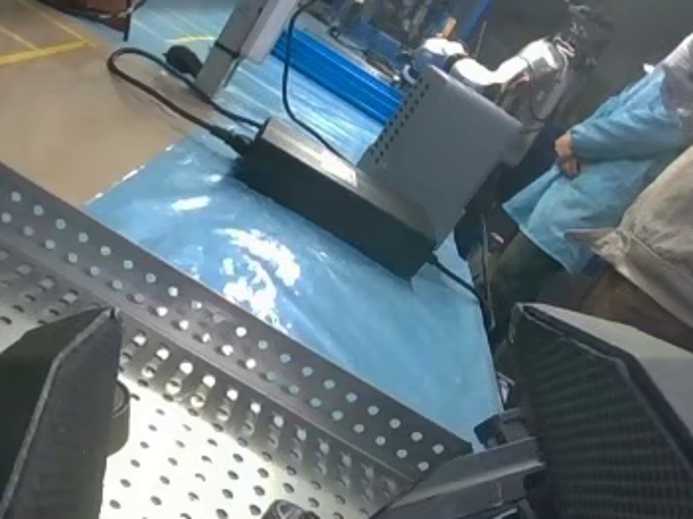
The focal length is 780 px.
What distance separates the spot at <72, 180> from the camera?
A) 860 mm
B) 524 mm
B
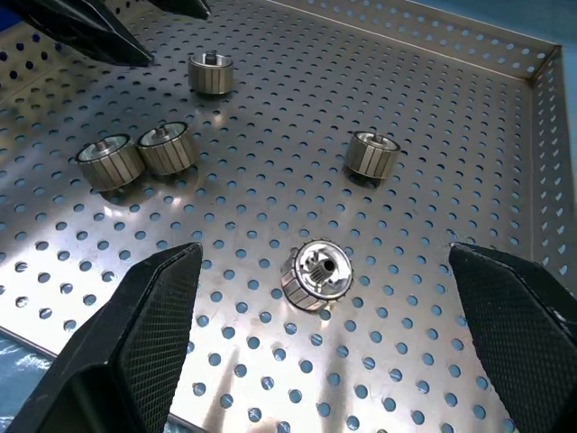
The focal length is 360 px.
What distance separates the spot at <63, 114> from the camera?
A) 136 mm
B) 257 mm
B
